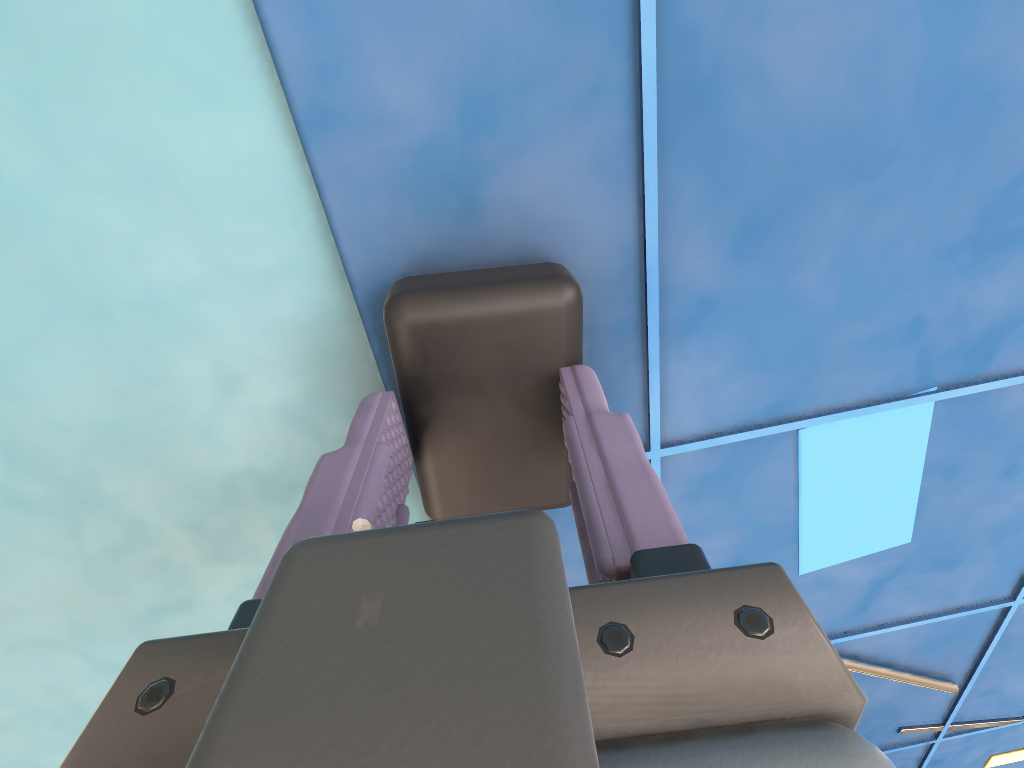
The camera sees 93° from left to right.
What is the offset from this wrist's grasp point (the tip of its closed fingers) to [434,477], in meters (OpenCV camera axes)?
(-0.017, 0.021, 0.007)

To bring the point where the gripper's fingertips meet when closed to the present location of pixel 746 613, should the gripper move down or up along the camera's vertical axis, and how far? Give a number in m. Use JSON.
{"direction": "down", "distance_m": 0.020}

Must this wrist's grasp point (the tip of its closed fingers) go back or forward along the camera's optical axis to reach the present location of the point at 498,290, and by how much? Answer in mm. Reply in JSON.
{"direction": "back", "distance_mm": 19}

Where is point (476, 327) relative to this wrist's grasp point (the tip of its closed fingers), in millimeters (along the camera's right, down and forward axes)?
(-1, -26, -18)

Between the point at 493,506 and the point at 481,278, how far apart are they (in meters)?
0.081

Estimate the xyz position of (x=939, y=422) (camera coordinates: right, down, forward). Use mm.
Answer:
(190, 17, 217)

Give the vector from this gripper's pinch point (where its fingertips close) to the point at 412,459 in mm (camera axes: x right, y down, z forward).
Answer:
(-23, 14, 2)

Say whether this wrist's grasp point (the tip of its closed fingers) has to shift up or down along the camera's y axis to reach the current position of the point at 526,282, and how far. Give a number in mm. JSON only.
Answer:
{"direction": "up", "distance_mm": 39}

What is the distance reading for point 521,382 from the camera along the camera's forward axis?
0.494 feet

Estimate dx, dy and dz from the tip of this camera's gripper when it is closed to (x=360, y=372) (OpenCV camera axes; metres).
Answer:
(-0.047, -0.014, 0.024)

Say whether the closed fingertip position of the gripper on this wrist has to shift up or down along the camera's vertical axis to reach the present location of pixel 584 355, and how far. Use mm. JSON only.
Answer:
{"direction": "up", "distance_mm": 21}

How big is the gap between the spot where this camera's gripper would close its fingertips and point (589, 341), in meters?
0.050

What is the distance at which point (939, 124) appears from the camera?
0.154 m

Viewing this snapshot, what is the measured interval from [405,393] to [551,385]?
0.148ft

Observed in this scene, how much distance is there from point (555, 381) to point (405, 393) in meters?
0.046

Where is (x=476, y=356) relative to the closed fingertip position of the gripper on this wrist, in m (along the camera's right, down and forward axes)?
(-0.001, -0.018, -0.013)

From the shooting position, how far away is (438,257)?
0.514 feet

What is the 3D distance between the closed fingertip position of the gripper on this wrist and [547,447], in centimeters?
2.5

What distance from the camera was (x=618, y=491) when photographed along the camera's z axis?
0.325 feet

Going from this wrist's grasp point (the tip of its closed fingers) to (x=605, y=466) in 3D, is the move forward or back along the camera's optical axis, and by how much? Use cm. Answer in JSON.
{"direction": "back", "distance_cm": 5.1}
